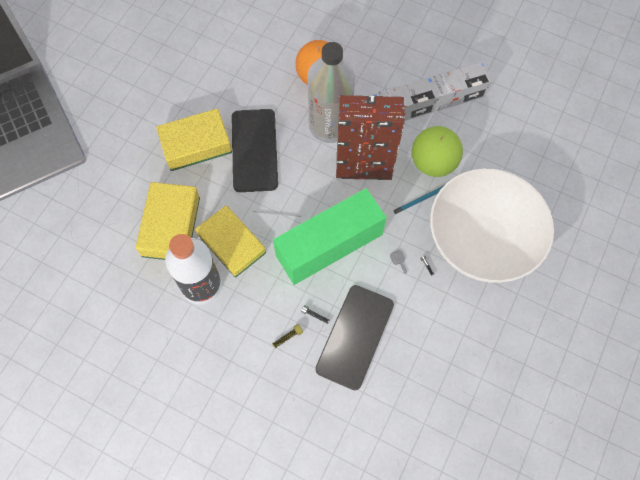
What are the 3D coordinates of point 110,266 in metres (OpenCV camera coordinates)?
(-0.316, 0.040, 1.042)

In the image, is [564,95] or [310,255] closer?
[310,255]

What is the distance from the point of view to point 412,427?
37.70 inches

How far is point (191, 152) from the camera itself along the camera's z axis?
1.07 meters

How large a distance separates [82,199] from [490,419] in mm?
696

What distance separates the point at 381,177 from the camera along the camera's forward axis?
3.569 feet

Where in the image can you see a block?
[329, 236]

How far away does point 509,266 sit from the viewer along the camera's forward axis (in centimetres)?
102.9

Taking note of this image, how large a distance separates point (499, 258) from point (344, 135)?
11.95 inches

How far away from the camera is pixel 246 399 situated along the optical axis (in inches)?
38.22

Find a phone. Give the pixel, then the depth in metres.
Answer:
(354, 337), 0.995 metres

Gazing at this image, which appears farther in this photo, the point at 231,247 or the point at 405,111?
the point at 405,111

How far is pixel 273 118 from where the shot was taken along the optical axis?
1.13 m

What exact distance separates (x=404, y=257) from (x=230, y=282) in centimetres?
26.5

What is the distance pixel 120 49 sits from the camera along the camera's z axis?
3.893ft

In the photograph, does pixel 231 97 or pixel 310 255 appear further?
pixel 231 97

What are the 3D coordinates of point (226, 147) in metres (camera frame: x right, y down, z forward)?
(-0.148, -0.146, 1.091)

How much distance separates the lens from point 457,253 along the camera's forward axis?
104.4 centimetres

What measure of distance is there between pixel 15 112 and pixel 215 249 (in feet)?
1.37
